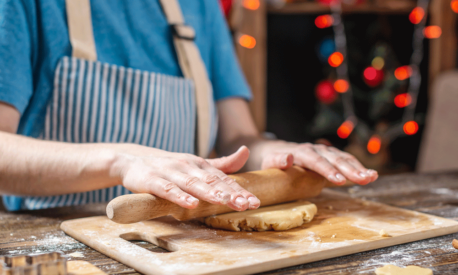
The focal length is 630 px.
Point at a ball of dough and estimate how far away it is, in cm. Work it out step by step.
Location: (265, 217)
Opposite edges: (207, 224), (316, 212)
Apparent size = √((316 − 207)² + (224 − 212)²) = 110 px
Physical size ≈ 13.1 cm
Depth = focal length × physical size ÷ apparent size = 630 × 13.1 ÷ 110 = 75.0 cm
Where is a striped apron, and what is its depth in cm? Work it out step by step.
Location: (117, 115)
Opposite edges: (40, 136), (213, 104)
Apparent size = √((213 − 40)² + (136 − 104)²) = 176 px
Physical size ≈ 27.5 cm
Depth = focal length × physical size ÷ apparent size = 630 × 27.5 ÷ 176 = 98.4 cm
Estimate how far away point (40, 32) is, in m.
0.928
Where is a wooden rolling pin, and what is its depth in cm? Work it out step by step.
Location: (249, 180)
Opposite edges: (106, 213), (326, 180)
Apparent size = √((326 − 106)² + (213 − 180)²) = 222 px
Physical size ≈ 28.4 cm
Depth = focal length × physical size ÷ apparent size = 630 × 28.4 ÷ 222 = 80.6 cm
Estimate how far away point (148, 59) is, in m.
1.064
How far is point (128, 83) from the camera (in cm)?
99.4
